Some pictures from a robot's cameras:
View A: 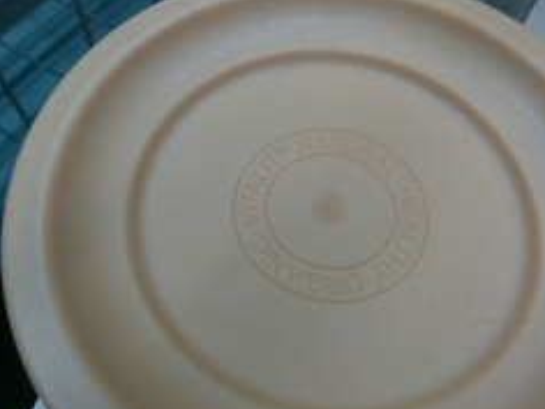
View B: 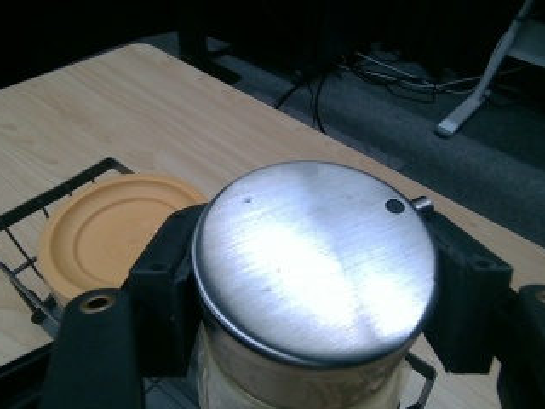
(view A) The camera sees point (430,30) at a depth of 8.1cm.
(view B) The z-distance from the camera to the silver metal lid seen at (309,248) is 6.8cm.
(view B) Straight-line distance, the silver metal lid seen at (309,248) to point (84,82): 52.5cm.
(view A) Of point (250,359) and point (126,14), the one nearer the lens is point (250,359).
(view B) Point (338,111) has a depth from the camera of 163.2cm.
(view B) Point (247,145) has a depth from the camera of 43.3cm.
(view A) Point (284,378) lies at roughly 6.3cm from the camera.
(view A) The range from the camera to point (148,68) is 7.7cm.
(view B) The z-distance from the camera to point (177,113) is 46.4cm.
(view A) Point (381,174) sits 7.5cm from the camera.
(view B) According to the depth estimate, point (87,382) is 4.7cm from the camera.
